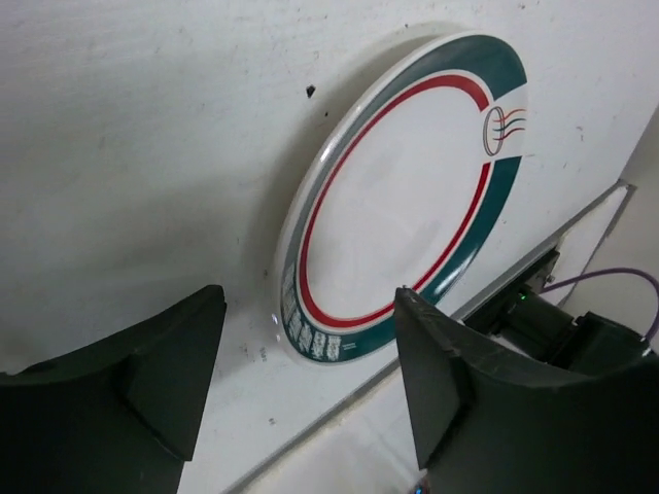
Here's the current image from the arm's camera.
Q: The spot at pixel <492, 29> vs the spot at pixel <214, 100>: how much deeper into the scene is the first?
A: Roughly 0.071 metres.
Q: Seen from the camera, which is farther off, the spot at pixel <331, 371> or the spot at pixel <475, 108>?
A: The spot at pixel <331, 371> is farther.
Q: At what distance from the camera does the spot at pixel <251, 435> appear?
A: Roughly 0.236 metres from the viewpoint.
